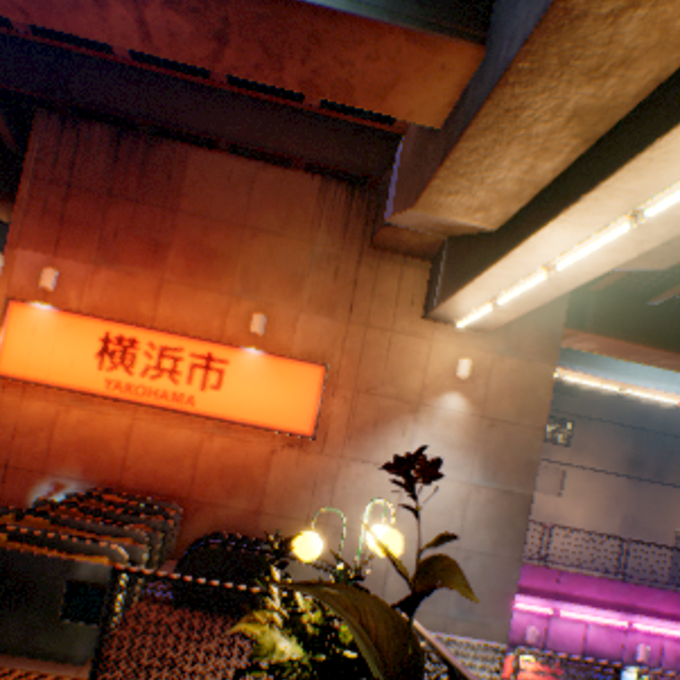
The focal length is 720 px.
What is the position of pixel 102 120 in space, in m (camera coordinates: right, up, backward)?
(-5.48, 4.93, -17.51)

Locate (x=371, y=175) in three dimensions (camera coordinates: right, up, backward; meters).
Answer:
(0.71, 3.58, -16.87)

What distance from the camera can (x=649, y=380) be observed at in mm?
26539

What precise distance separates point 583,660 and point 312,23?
785cm

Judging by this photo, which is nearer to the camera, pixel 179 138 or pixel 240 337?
pixel 240 337

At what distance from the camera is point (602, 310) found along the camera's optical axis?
2084cm

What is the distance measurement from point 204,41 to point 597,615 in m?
17.9

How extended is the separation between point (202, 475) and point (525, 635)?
35.8 feet

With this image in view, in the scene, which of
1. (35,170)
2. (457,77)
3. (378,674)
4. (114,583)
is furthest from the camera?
(35,170)

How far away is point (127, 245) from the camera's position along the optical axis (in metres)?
15.8

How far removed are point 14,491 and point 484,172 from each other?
11.1 meters

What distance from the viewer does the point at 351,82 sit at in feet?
33.8

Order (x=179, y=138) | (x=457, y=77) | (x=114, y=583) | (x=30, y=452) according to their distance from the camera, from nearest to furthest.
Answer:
(x=114, y=583), (x=457, y=77), (x=30, y=452), (x=179, y=138)

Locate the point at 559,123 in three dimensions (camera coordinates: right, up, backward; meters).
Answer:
(2.48, 2.39, -8.59)

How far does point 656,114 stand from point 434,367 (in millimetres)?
9298

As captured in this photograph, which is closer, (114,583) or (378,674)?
(378,674)

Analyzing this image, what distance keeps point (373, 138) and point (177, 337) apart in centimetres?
631

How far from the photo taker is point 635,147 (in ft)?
25.4

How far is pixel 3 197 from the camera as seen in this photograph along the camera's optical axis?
19.1 metres

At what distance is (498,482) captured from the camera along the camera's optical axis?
1604 cm

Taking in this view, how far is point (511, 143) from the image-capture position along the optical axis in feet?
30.4

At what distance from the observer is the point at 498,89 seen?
322 inches

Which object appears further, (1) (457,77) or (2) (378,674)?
(1) (457,77)
